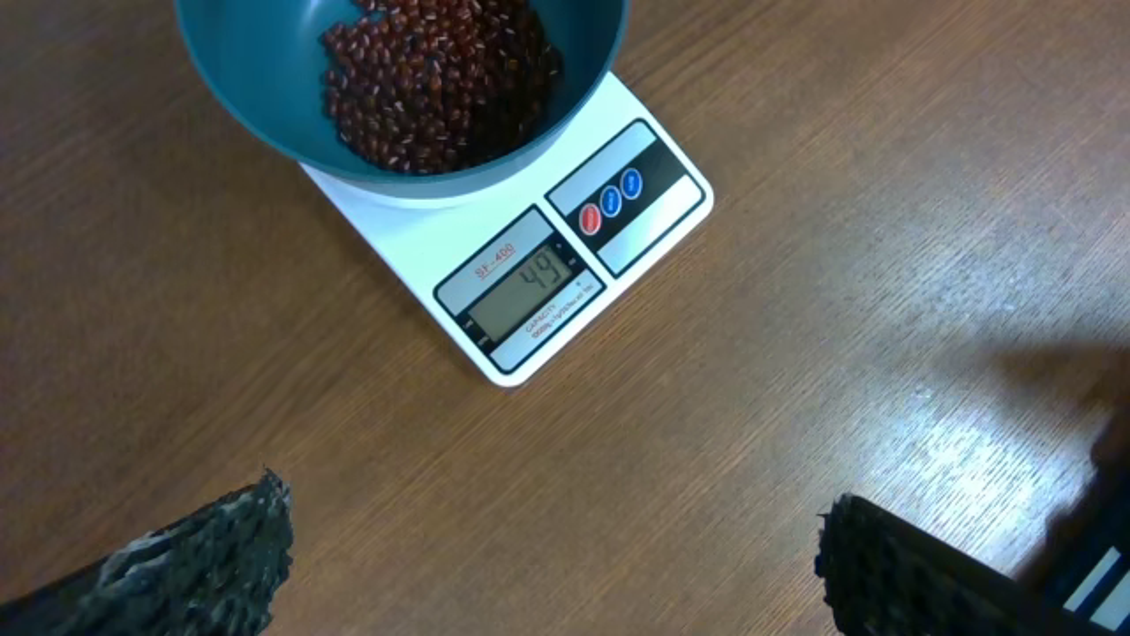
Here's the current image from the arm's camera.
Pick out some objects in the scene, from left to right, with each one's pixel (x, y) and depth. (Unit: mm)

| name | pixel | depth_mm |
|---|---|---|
| teal bowl | [263, 60] | 246 |
| white digital kitchen scale | [512, 272] | 285 |

